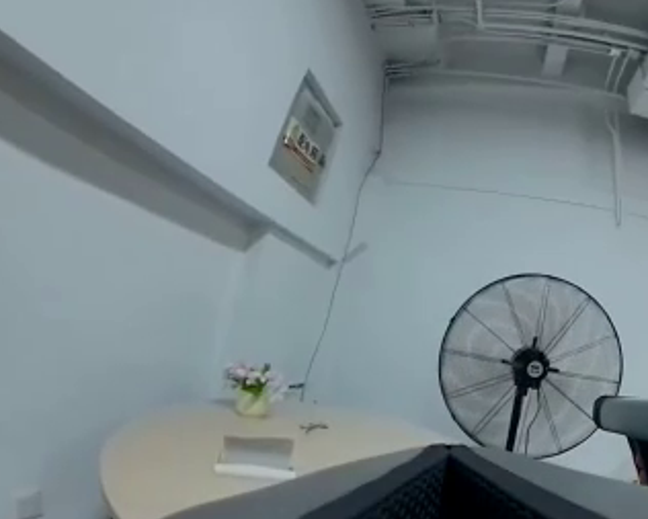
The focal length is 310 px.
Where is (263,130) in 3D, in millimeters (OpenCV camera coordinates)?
(-271, -535, 1338)

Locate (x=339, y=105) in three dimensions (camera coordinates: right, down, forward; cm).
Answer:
(4.8, -91.1, 182.0)

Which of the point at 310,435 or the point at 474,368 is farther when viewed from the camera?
the point at 474,368

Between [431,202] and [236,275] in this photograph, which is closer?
[236,275]

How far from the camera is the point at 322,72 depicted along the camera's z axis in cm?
161.0

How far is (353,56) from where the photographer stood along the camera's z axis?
72.78 inches

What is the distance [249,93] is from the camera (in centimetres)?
122.4

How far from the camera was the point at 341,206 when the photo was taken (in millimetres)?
2025

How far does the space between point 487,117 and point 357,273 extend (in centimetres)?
148.9

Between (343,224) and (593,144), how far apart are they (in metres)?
1.884

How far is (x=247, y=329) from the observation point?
1.486 metres

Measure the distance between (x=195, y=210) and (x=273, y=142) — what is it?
0.430m

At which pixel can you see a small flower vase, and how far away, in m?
[253, 388], 0.983 m

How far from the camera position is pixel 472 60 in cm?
207.2

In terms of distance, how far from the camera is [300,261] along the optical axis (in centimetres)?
180.8

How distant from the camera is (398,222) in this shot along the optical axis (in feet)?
6.741

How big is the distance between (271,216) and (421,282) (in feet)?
3.241

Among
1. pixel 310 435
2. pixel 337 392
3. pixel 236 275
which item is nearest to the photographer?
pixel 310 435
